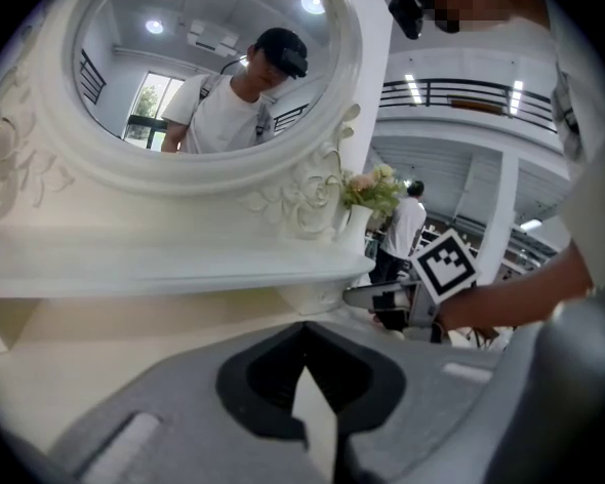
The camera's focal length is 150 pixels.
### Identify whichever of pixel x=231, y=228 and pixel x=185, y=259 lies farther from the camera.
pixel x=231, y=228

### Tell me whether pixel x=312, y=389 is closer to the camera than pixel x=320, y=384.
no

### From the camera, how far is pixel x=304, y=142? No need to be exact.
around 25 centimeters

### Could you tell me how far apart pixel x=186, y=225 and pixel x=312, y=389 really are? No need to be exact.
around 26 centimeters

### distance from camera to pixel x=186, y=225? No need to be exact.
around 18 centimeters

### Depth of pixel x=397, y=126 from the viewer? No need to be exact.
around 200 centimeters

